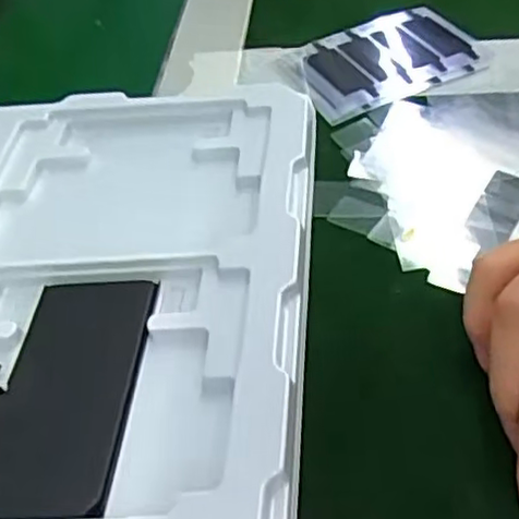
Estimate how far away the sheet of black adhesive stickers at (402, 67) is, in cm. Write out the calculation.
Opposite edges: (308, 93), (465, 34)
True size ≈ 8.9 cm
Size in the image = √((465 - 308)² + (93 - 34)²) = 168 px
Focal length ≈ 730 px
Depth = focal length · true size / size in the image = 730 · 8.9 / 168 = 38.7 cm
